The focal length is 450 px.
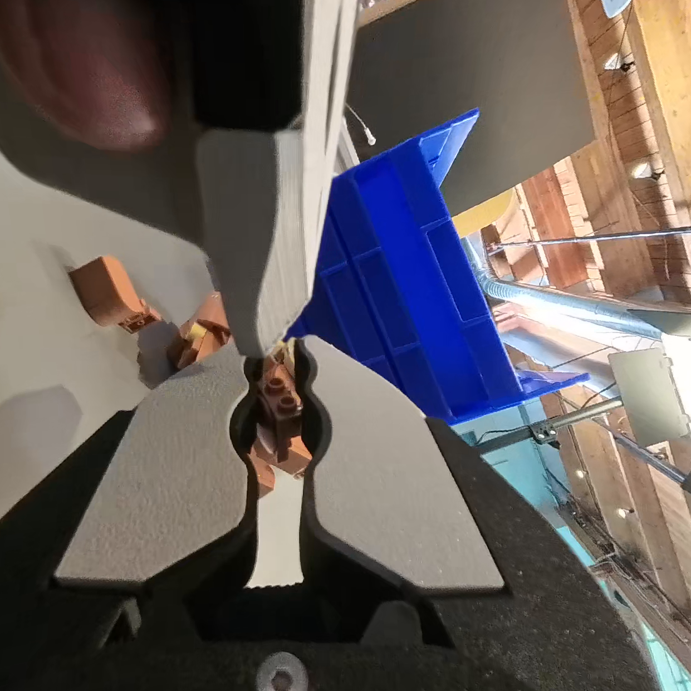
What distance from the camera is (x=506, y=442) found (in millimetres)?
860

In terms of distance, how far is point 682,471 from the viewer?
477.0 cm

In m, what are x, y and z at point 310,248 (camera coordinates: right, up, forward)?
(-0.008, 0.019, 0.089)

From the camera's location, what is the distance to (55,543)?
60mm

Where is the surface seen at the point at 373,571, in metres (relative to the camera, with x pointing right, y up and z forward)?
(0.003, -0.033, 0.065)

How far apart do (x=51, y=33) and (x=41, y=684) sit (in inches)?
3.11

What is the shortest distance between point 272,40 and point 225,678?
0.072 m

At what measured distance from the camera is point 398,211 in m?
0.345

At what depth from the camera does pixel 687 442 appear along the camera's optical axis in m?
4.731

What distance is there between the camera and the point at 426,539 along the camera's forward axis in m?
0.071

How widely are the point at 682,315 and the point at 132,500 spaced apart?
77.4 centimetres

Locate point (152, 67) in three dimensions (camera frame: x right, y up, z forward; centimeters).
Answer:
(-2.7, 3.7, 5.9)

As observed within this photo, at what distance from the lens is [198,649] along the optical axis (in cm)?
4.8

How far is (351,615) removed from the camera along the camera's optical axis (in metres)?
0.073

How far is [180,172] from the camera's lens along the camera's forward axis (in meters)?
0.072
